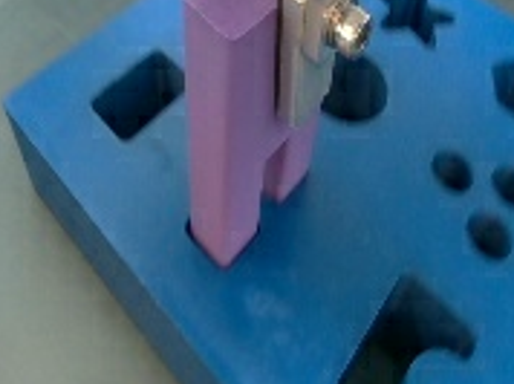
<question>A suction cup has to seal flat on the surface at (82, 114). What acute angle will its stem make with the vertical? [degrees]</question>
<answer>2</answer>
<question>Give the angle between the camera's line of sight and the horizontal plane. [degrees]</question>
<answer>54</answer>
